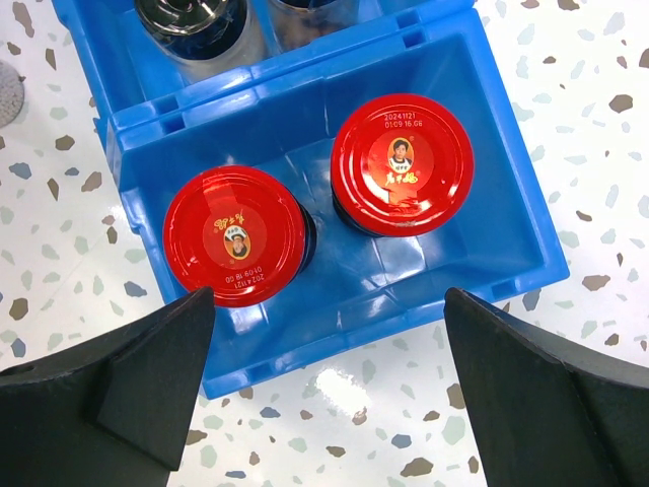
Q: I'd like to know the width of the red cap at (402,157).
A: ~6.4 cm
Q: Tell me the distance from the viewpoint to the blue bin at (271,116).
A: ~23.0 cm
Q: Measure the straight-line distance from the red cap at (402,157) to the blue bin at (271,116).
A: ~9.0 cm
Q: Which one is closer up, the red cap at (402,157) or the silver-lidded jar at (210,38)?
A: The red cap
